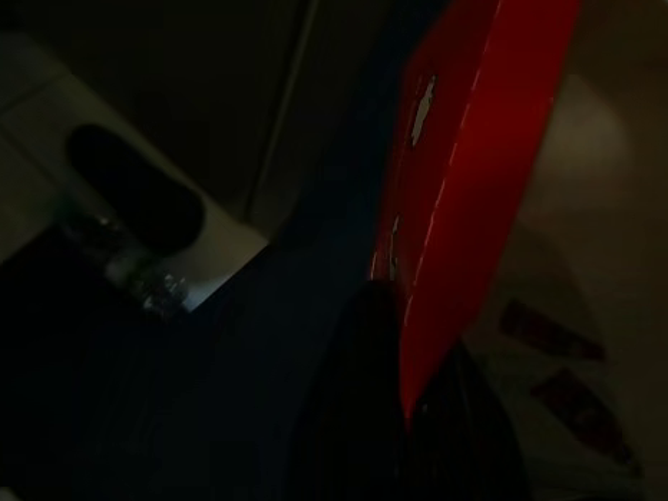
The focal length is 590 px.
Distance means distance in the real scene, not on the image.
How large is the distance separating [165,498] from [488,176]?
2.303ft

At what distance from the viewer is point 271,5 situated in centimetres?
42.1

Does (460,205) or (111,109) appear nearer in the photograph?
(460,205)

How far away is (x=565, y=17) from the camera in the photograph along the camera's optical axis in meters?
0.065

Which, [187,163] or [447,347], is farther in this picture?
[187,163]

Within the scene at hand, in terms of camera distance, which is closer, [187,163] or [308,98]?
[308,98]

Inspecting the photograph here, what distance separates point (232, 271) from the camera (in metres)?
0.769

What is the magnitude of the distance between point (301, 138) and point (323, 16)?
14.8 cm

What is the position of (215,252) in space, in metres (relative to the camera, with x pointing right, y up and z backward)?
(-0.154, -0.002, -0.772)

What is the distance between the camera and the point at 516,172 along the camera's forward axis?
70 millimetres

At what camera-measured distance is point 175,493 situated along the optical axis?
678 millimetres

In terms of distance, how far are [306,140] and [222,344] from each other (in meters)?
0.319

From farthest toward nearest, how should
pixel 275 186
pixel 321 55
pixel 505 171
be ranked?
pixel 275 186 > pixel 321 55 > pixel 505 171

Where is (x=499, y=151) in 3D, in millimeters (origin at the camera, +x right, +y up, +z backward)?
(20, 12, -68)

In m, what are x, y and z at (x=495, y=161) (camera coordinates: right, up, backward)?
(0.019, 0.011, -0.069)

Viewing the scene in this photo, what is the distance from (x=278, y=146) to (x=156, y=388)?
1.097 feet

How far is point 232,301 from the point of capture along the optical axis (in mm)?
757

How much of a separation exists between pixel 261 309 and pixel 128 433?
0.690 ft

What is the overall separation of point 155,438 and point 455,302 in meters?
0.685

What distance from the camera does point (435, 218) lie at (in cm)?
7.0

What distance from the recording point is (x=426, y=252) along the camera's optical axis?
72mm

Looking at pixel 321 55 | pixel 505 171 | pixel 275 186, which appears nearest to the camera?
pixel 505 171

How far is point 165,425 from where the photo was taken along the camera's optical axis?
27.33 inches
